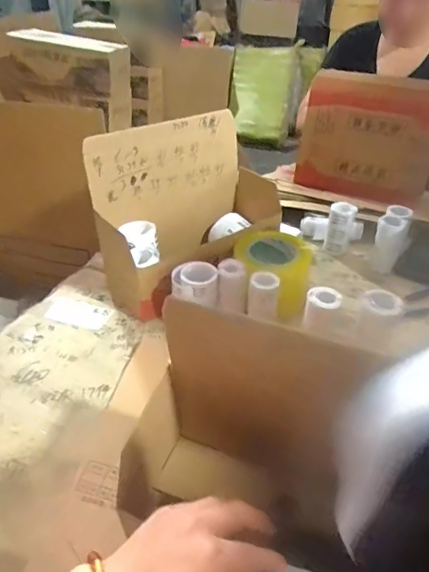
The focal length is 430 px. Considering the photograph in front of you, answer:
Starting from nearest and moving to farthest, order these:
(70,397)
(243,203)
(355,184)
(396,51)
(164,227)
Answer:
(70,397) < (164,227) < (243,203) < (355,184) < (396,51)

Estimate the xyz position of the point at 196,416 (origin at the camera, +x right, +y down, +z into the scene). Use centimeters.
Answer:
(-2.2, 15.9, 51.8)

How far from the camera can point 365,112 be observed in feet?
3.146

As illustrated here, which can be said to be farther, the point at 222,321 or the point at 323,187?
the point at 323,187

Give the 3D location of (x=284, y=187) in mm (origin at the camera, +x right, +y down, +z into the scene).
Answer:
(168, -236, 1022)

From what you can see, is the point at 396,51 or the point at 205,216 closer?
the point at 205,216

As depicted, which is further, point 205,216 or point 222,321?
point 205,216

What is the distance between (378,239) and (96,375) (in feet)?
1.757

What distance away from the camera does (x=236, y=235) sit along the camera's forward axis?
0.721 metres

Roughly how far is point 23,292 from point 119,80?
806 mm

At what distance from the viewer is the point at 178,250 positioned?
0.791 m

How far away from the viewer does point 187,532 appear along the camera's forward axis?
0.301m

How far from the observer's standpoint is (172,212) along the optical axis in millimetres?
757

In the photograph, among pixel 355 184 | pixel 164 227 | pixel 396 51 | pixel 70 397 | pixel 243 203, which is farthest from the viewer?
pixel 396 51

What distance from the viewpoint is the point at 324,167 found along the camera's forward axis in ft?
3.410

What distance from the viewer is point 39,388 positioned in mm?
581

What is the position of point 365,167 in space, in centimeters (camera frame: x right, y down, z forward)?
(36.0, -28.2, 101.3)

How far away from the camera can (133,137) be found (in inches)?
26.21

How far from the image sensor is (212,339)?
0.519 metres

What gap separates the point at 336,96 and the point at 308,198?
23.1 centimetres

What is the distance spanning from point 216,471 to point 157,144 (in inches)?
19.68

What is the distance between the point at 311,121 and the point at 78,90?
0.688 meters

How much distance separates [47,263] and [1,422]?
1.090m
